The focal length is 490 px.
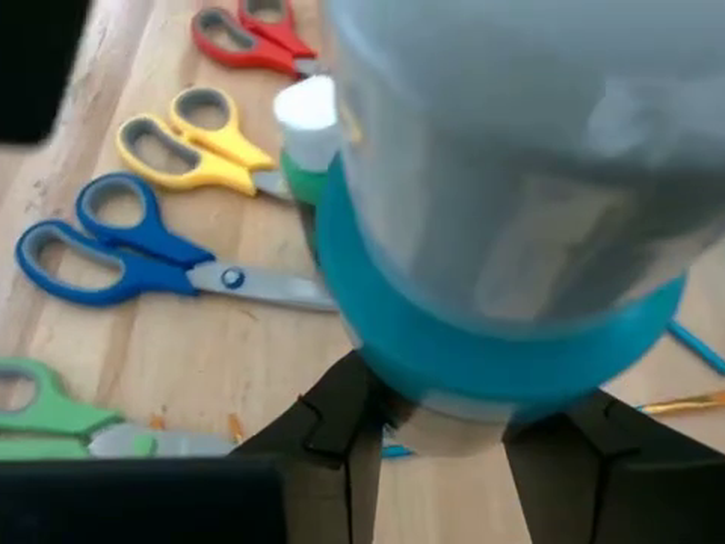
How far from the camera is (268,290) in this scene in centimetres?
23.8

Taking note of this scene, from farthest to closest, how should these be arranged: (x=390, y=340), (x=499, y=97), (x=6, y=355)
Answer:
1. (x=6, y=355)
2. (x=390, y=340)
3. (x=499, y=97)

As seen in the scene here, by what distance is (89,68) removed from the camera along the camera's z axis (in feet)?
1.135

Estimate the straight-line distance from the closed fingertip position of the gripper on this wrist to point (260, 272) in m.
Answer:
0.152

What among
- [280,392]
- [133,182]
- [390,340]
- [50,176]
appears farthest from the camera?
[50,176]

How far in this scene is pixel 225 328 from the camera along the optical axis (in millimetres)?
236

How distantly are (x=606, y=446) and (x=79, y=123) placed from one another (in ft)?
1.154

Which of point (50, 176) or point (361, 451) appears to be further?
point (50, 176)

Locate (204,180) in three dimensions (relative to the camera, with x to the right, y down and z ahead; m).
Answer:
(-0.087, -0.050, 0.276)

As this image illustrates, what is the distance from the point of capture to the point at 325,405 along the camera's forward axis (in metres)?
0.073

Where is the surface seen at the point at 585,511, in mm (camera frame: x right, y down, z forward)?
(29, 31, 62)

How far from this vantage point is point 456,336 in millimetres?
58

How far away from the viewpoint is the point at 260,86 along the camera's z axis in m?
0.324

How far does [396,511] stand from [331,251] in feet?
0.520

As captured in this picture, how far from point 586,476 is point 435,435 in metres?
0.027

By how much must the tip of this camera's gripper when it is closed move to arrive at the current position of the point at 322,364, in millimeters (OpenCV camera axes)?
(-35, 22, 114)

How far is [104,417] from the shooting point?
0.210m

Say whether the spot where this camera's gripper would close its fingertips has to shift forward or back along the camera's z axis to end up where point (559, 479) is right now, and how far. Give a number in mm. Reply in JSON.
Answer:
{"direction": "back", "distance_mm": 39}

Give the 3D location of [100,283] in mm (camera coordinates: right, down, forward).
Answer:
(-131, 6, 253)

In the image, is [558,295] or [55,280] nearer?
[558,295]

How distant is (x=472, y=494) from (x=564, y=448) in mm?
138

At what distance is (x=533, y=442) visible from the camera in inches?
3.06

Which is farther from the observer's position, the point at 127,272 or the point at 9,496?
the point at 127,272

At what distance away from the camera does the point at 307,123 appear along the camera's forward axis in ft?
0.532

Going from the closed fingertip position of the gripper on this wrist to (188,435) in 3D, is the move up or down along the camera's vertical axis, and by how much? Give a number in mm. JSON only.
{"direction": "down", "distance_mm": 48}

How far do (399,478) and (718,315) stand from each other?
6.52 inches
